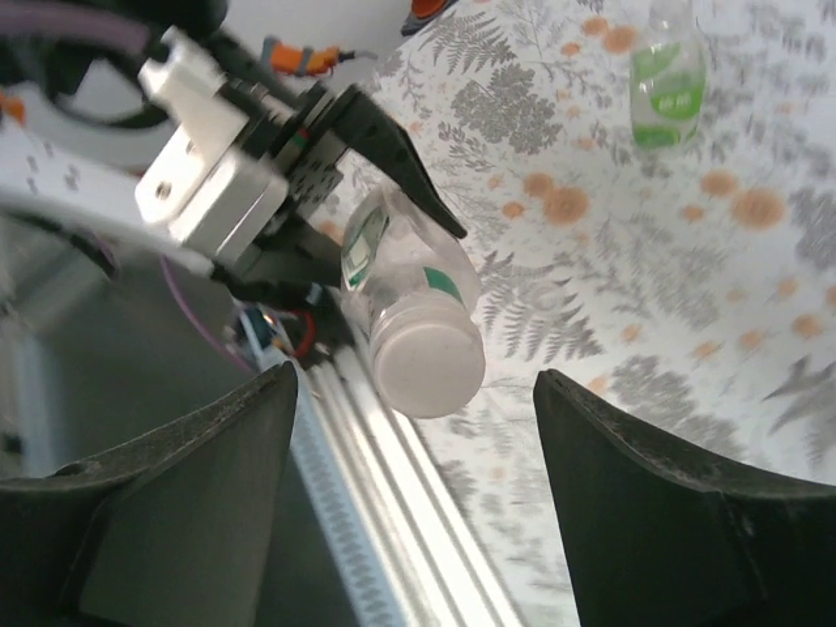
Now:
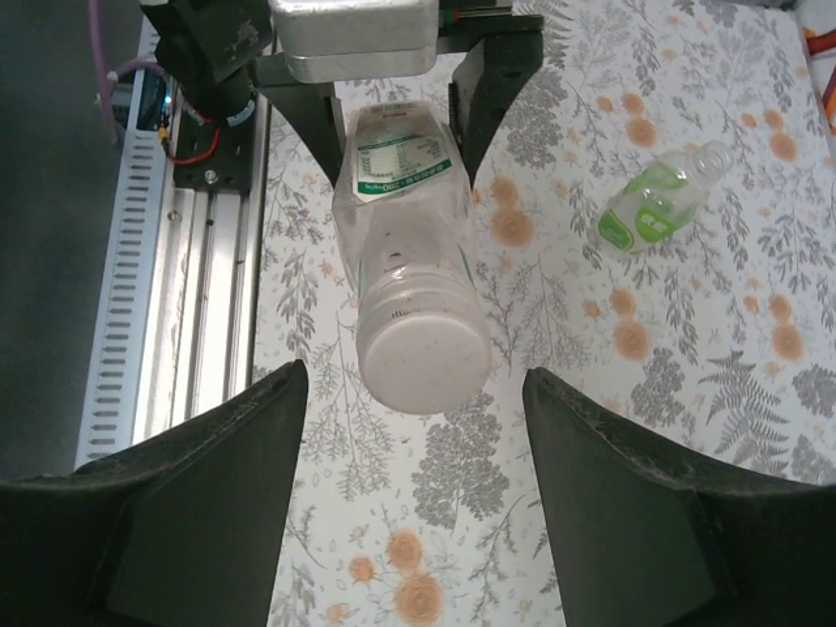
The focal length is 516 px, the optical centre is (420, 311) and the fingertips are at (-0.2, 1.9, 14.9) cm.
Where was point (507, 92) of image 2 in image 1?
[386, 141]
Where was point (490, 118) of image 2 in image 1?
[398, 162]
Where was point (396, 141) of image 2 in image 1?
[360, 231]
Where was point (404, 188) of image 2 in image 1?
[374, 259]
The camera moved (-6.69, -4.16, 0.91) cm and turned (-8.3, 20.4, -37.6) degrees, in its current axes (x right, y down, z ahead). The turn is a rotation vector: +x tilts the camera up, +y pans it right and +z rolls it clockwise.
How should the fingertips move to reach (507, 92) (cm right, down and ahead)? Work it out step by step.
In image 1: (386, 141)
Lens distortion: small
Without the rotation = (386, 141) rotated by (8.3, -20.4, 37.6) degrees = (350, 2)
Parallax in x = 350 - 507 = -157 px
Pixels from centre = 350 - 420 = -70 px
Depth = (focal length * move right - pixels from centre * move ahead) / parallax = (516 * (-6.69) - (-70) * 0.91) / (-157) = (-3452.04 - (-63.7)) / (-157) = -3388.34 / (-157) = 21.6 cm
Right of the camera = (x - centre x) * depth / focal length = (507 - 420) * 21.6 / 516 = 3.6 cm
Down from the camera = (y - centre y) * depth / focal length = (92 - 311) * 21.6 / 516 = -9.2 cm
Offset = (right, down, depth) - fingertips = (3.6, -9.2, 21.6) - (-0.2, 1.9, 14.9) = (3.8, -11.1, 6.7) cm
If I closed now, would that point be between the fingertips? no
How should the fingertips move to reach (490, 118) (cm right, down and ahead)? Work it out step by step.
In image 1: (398, 162)
Lens distortion: small
Without the rotation = (398, 162) rotated by (8.3, -20.4, 37.6) degrees = (346, 31)
Parallax in x = 346 - 490 = -144 px
Pixels from centre = 346 - 420 = -74 px
Depth = (focal length * move right - pixels from centre * move ahead) / parallax = (516 * (-6.69) - (-74) * 0.91) / (-144) = (-3452.04 - (-67.34)) / (-144) = -3384.7 / (-144) = 23.5 cm
Right of the camera = (x - centre x) * depth / focal length = (490 - 420) * 23.5 / 516 = 3.2 cm
Down from the camera = (y - centre y) * depth / focal length = (118 - 311) * 23.5 / 516 = -8.8 cm
Offset = (right, down, depth) - fingertips = (3.2, -8.8, 23.5) - (-0.2, 1.9, 14.9) = (3.4, -10.7, 8.6) cm
If I closed now, would that point be between the fingertips? no
